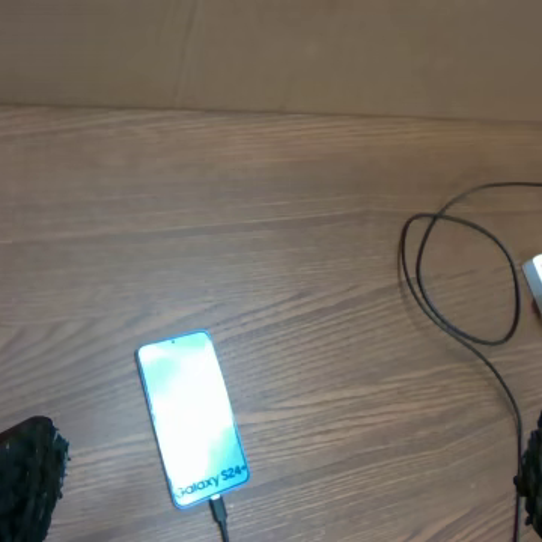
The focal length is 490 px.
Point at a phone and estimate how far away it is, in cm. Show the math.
Location: (191, 416)
Opposite edges: (169, 340), (213, 495)
Size in the image = √((213 - 169)² + (495 - 340)²) = 161 px
Actual size ≈ 15.5 cm
Depth = focal length · actual size / size in the image = 490 · 15.5 / 161 = 47.2 cm
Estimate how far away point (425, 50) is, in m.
0.628
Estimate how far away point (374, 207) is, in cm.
67.2
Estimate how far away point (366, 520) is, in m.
0.513
